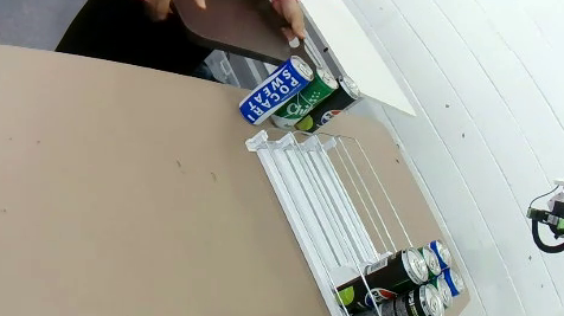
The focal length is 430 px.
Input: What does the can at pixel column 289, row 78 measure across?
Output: 5.0 cm
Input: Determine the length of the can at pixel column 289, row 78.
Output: 14.1 cm
